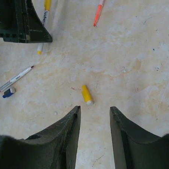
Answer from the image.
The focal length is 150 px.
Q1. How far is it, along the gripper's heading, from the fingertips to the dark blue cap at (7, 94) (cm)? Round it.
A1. Around 16 cm forward.

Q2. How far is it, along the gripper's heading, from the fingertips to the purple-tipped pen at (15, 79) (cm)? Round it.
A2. Around 19 cm forward.

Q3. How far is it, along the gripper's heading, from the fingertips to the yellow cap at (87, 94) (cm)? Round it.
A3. Around 9 cm forward.

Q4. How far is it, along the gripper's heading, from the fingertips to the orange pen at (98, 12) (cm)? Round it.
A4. Around 24 cm forward.

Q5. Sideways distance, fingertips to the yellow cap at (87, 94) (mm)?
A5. Roughly 19 mm left.

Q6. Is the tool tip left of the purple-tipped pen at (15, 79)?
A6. no

